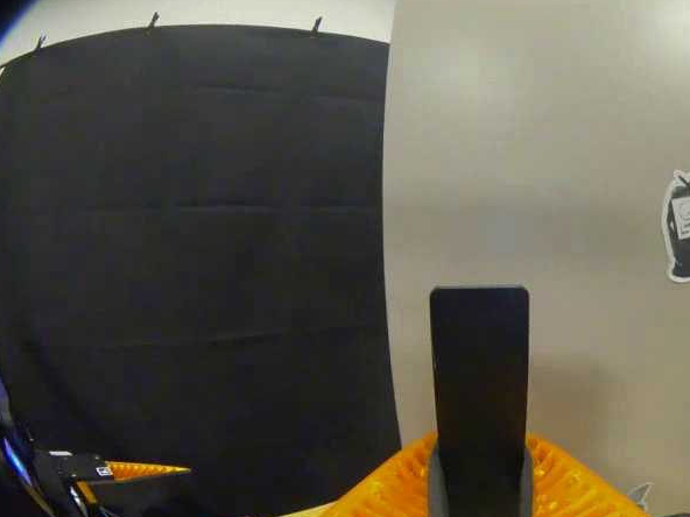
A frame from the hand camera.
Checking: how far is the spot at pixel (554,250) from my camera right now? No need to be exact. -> 6 in
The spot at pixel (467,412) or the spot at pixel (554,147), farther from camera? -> the spot at pixel (554,147)
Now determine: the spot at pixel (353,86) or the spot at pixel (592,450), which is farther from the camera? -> the spot at pixel (353,86)
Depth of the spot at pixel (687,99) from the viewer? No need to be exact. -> 4 in
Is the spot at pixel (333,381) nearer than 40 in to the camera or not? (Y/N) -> Y
